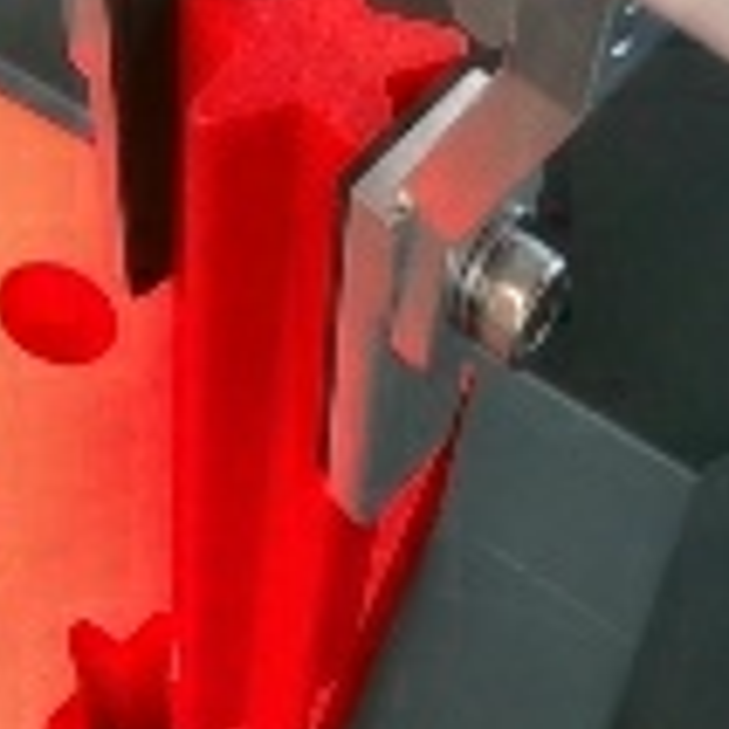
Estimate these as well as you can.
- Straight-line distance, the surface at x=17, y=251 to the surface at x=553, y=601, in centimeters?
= 17.9
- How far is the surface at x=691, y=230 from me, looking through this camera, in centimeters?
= 33.3
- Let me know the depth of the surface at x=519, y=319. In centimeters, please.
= 11.1
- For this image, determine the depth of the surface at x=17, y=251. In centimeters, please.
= 30.9
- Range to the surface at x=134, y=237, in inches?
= 5.9
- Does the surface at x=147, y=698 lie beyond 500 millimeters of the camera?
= No.
